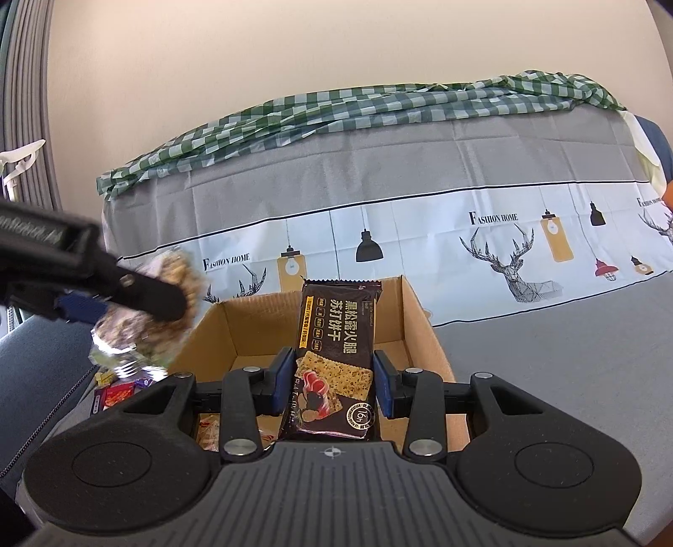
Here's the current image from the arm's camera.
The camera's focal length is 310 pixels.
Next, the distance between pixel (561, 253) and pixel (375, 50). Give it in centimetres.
73.0 cm.
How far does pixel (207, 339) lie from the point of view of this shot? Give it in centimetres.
40.2 cm.
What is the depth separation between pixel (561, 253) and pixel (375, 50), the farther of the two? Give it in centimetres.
13.9 cm.
